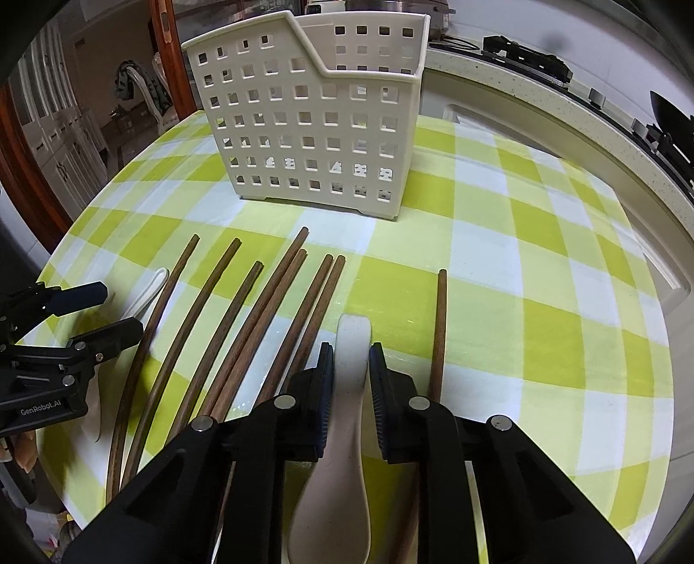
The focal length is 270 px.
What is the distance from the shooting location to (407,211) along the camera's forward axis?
199 millimetres

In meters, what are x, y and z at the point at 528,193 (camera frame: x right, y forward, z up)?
(0.185, 0.218, 0.097)

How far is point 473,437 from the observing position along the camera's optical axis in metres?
0.07

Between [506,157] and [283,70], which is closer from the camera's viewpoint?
[283,70]

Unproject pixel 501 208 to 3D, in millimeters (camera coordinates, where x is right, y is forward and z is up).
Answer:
(135, 203, 69)

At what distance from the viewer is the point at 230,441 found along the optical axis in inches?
2.56

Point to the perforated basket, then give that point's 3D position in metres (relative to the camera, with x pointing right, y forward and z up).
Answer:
[312,126], at (-0.022, 0.141, 0.098)

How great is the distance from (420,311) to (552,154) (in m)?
0.41

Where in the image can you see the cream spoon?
(343, 460)

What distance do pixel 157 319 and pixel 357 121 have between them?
0.18 meters

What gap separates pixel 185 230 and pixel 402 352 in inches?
7.89

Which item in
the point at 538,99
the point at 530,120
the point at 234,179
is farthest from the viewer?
the point at 530,120

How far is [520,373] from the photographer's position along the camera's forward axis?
0.415 ft

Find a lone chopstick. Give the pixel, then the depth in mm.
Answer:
[438, 334], 143 mm

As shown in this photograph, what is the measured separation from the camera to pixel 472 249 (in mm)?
177

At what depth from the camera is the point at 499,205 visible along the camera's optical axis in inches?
8.08

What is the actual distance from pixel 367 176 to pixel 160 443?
21.1 cm

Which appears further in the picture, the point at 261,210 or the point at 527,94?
the point at 527,94

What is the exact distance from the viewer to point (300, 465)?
0.11m

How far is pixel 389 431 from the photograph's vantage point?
0.07 meters
